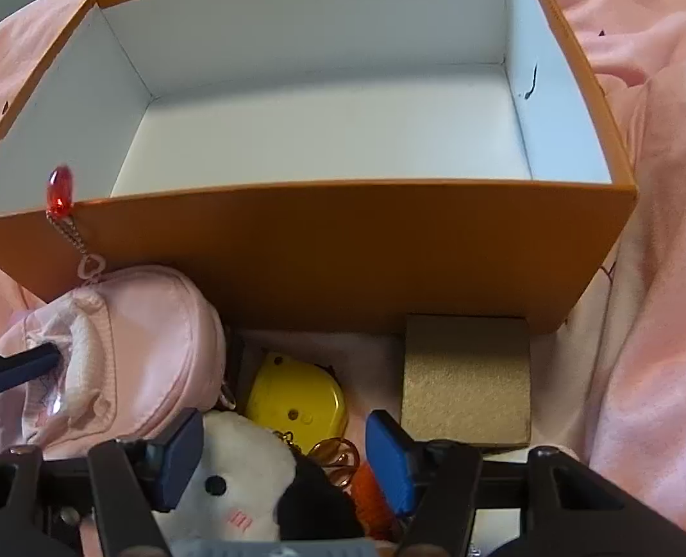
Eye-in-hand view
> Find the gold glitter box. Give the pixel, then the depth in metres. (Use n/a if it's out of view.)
(467, 381), 0.201 m
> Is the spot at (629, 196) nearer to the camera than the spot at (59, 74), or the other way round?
the spot at (629, 196)
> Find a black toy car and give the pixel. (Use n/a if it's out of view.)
n/a
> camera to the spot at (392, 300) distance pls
approx. 0.212 m
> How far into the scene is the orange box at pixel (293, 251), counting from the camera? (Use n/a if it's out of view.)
approx. 0.182 m
